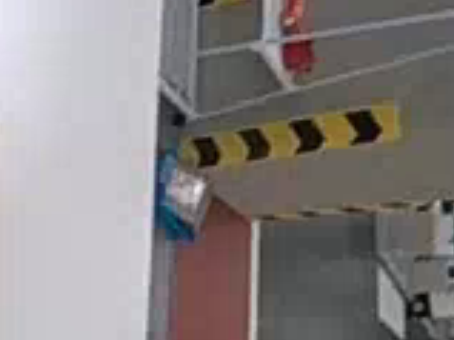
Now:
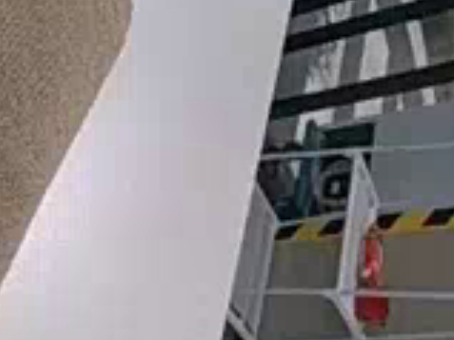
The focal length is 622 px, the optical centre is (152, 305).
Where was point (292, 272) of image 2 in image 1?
[219, 34]
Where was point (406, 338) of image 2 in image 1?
[332, 80]
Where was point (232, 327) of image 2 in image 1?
[169, 102]
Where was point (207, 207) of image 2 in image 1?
out of view
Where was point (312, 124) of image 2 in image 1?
out of view
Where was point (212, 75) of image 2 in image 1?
out of view
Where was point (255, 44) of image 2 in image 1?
out of view
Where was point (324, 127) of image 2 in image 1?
out of view
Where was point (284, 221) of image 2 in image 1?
out of view
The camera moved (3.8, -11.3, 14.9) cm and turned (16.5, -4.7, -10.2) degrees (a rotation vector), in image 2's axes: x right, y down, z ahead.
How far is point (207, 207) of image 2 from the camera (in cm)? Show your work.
Same point in image 1: out of view, so can't triangulate
Depth by eye ≈ 41.3 cm
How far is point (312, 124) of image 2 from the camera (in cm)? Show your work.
Same point in image 1: out of view, so can't triangulate
Depth by eye ≈ 258.9 cm
